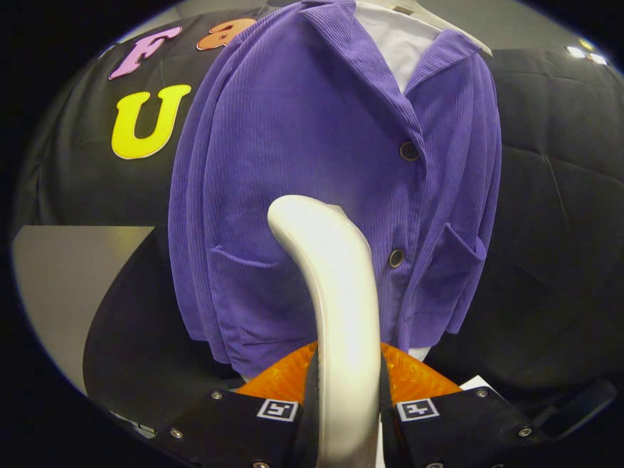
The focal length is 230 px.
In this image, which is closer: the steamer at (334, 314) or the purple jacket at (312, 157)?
The steamer

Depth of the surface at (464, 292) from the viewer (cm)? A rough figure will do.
27 centimeters

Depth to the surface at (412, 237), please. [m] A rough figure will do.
0.22 meters

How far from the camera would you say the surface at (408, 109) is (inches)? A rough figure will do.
7 inches

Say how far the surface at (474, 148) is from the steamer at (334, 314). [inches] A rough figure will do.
10 inches

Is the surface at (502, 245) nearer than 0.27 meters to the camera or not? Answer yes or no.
No

